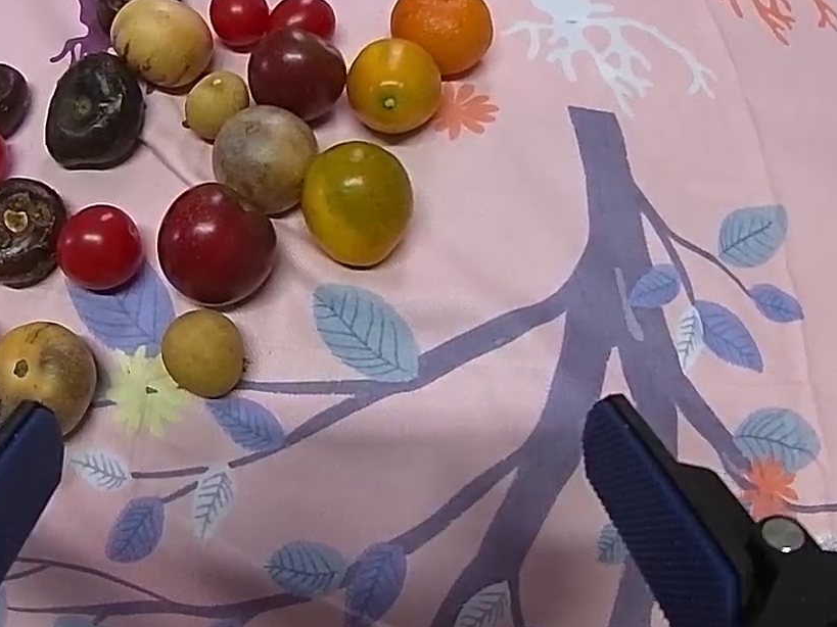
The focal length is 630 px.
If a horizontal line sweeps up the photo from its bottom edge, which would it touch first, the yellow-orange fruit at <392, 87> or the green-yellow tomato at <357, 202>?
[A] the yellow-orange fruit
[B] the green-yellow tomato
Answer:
B
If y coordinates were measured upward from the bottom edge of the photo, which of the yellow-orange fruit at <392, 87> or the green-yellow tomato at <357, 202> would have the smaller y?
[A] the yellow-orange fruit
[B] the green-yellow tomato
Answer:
B
